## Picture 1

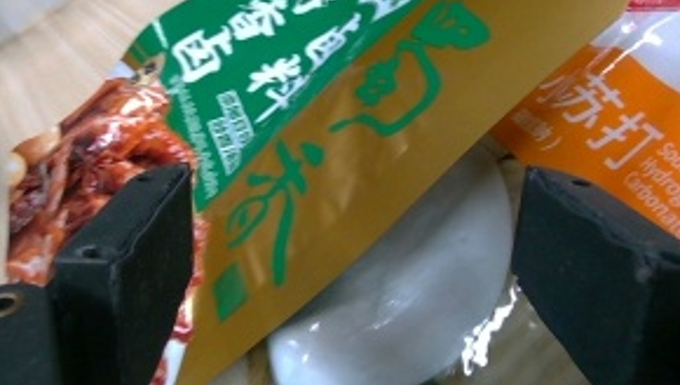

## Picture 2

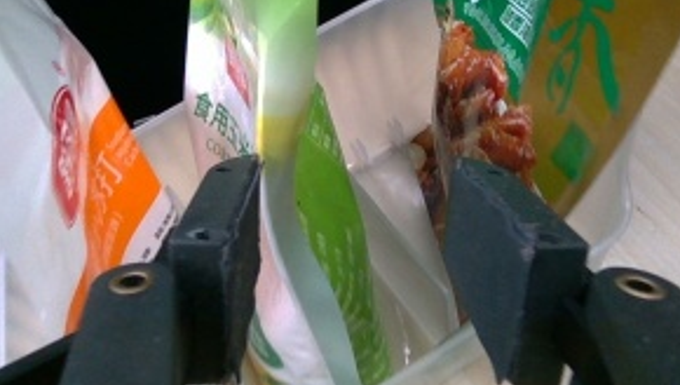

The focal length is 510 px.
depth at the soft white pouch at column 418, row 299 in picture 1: 12.8 centimetres.
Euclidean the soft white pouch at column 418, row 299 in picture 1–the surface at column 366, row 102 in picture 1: 5.6 centimetres.
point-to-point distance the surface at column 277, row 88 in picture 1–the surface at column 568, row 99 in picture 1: 10.0 centimetres.
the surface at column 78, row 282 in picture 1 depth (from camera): 6.4 centimetres.
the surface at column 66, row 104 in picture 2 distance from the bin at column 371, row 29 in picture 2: 15.1 centimetres.
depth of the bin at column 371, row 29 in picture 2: 25.7 centimetres.
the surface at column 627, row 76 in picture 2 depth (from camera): 12.5 centimetres.
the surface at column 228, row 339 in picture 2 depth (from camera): 7.5 centimetres.
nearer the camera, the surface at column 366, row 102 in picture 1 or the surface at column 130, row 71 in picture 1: The surface at column 366, row 102 in picture 1.
